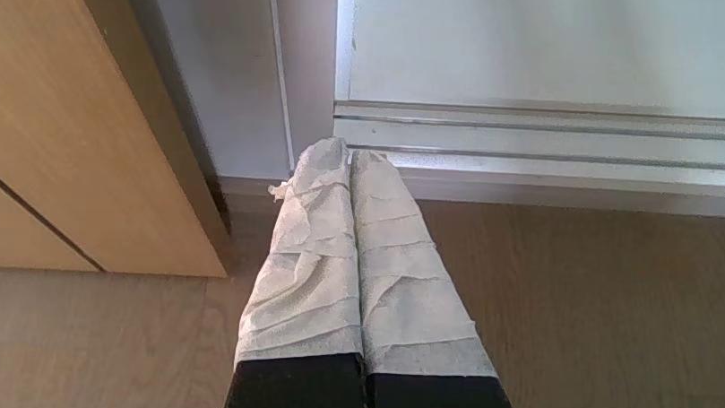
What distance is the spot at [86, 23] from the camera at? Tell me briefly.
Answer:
Looks like 0.289 m.
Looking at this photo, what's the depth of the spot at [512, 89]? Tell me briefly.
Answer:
I'd estimate 0.806 m.
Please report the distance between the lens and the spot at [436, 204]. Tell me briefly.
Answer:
It's 0.812 m away.
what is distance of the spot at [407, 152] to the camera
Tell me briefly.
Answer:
I'd estimate 0.761 m.
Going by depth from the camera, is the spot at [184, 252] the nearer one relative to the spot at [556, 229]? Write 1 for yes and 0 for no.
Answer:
1
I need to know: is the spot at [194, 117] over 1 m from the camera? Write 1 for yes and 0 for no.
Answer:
0
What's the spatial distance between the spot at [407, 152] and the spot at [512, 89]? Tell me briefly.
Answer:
Around 0.171 m.
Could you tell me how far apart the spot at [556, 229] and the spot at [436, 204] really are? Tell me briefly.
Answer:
Close to 0.158 m.
